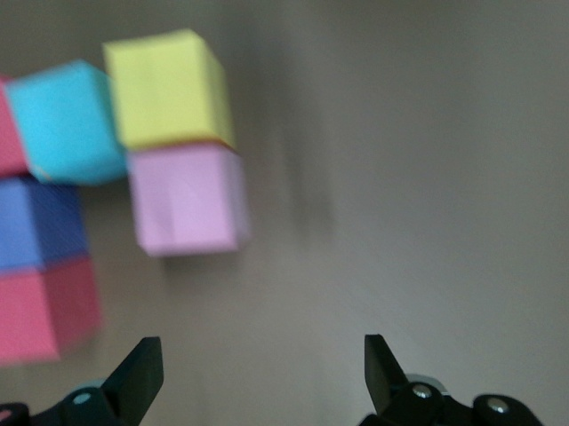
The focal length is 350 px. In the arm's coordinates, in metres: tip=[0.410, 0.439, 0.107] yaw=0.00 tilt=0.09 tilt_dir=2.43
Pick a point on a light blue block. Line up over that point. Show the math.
Light blue block: pixel (60, 104)
Going straight down, the gripper lands at: (281, 280)
Gap right in the image ≈ -0.136 m
Gap up in the image ≈ 0.129 m
Image right, in the arm's axes = (cos(yaw), sin(yaw)) = (cos(0.00), sin(0.00)) = (1.000, 0.000)
Image up, in the arm's axes = (-sin(yaw), cos(yaw)) = (0.000, 1.000)
Move = gap right × image right + gap up × image up = -0.136 × (1.000, 0.000) + 0.129 × (0.000, 1.000) = (-0.136, 0.129) m
Target = tip + move = (0.410, 0.439) + (-0.136, 0.129) = (0.274, 0.568) m
Length of the move = √((-0.136)² + 0.129²) = 0.187 m
Lined up already (within 0.02 m)? 0.187 ≥ 0.02, so no
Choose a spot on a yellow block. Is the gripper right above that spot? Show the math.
Yellow block: pixel (169, 84)
Going straight down, the gripper lands at: (281, 280)
Gap right in the image ≈ -0.063 m
Gap up in the image ≈ 0.138 m
Image right, in the arm's axes = (cos(yaw), sin(yaw)) = (cos(0.00), sin(0.00)) = (1.000, 0.000)
Image up, in the arm's axes = (-sin(yaw), cos(yaw)) = (0.000, 1.000)
Move = gap right × image right + gap up × image up = -0.063 × (1.000, 0.000) + 0.138 × (0.000, 1.000) = (-0.063, 0.138) m
Target = tip + move = (0.410, 0.439) + (-0.063, 0.138) = (0.347, 0.577) m
Length of the move = √((-0.063)² + 0.138²) = 0.152 m
Lined up (within 0.02 m)? 0.152 ≥ 0.02, so no
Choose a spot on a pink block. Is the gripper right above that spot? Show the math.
Pink block: pixel (187, 186)
Going straight down, the gripper lands at: (281, 280)
Gap right in the image ≈ -0.053 m
Gap up in the image ≈ 0.074 m
Image right, in the arm's axes = (cos(yaw), sin(yaw)) = (cos(0.00), sin(0.00)) = (1.000, 0.000)
Image up, in the arm's axes = (-sin(yaw), cos(yaw)) = (0.000, 1.000)
Move = gap right × image right + gap up × image up = -0.053 × (1.000, 0.000) + 0.074 × (0.000, 1.000) = (-0.053, 0.074) m
Target = tip + move = (0.410, 0.439) + (-0.053, 0.074) = (0.357, 0.513) m
Length of the move = √((-0.053)² + 0.074²) = 0.091 m
Lined up (within 0.02 m)? 0.091 ≥ 0.02, so no
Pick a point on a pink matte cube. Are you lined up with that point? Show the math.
Pink matte cube: pixel (12, 159)
Going straight down, the gripper lands at: (281, 280)
Gap right in the image ≈ -0.171 m
Gap up in the image ≈ 0.095 m
Image right, in the arm's axes = (cos(yaw), sin(yaw)) = (cos(0.00), sin(0.00)) = (1.000, 0.000)
Image up, in the arm's axes = (-sin(yaw), cos(yaw)) = (0.000, 1.000)
Move = gap right × image right + gap up × image up = -0.171 × (1.000, 0.000) + 0.095 × (0.000, 1.000) = (-0.171, 0.095) m
Target = tip + move = (0.410, 0.439) + (-0.171, 0.095) = (0.239, 0.534) m
Length of the move = √((-0.171)² + 0.095²) = 0.196 m
Lined up (within 0.02 m)? 0.196 ≥ 0.02, so no
